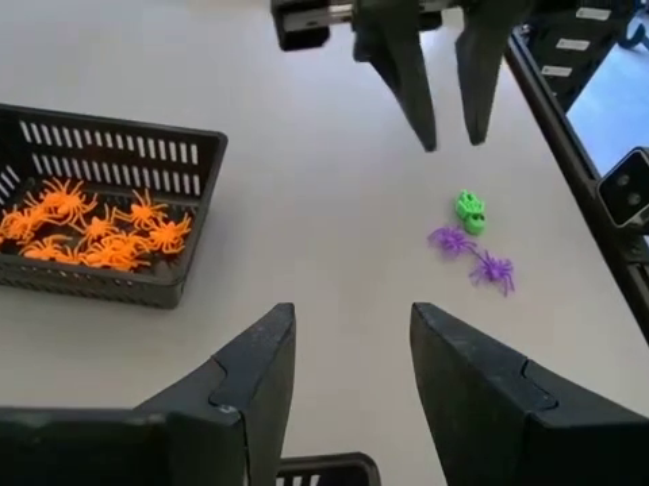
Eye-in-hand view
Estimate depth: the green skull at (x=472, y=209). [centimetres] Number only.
31.1
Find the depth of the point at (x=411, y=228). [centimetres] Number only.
30.9
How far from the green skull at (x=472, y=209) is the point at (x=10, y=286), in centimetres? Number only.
29.6
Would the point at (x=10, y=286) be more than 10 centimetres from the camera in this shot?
yep
